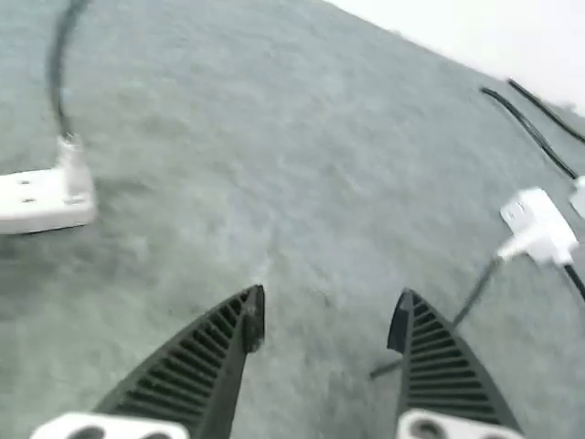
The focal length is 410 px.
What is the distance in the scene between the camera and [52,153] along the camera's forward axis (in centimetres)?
25.2

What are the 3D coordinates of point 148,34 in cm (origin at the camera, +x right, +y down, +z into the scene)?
(-11.4, -13.9, 31.1)

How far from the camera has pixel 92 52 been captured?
29.2 cm

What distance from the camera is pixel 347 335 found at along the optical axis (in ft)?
0.796

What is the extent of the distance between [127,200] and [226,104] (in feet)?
0.329

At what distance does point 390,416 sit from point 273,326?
0.264 feet

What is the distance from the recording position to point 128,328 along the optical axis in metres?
0.217

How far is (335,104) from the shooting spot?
32.2cm

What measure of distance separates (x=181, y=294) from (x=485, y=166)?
25.0 cm

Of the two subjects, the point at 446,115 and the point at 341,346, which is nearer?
the point at 341,346

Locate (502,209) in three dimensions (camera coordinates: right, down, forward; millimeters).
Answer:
(153, -8, 314)

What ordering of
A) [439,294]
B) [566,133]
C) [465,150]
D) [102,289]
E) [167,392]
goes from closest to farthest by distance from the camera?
[167,392] → [102,289] → [439,294] → [465,150] → [566,133]

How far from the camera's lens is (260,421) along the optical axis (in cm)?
21.2

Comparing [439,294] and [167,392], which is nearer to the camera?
[167,392]

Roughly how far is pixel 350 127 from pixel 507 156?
136mm

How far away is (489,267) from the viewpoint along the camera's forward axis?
28.6 cm

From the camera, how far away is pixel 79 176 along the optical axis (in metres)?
0.227

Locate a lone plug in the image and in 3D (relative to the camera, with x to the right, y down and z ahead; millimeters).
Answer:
(537, 223), at (169, 3, 296)
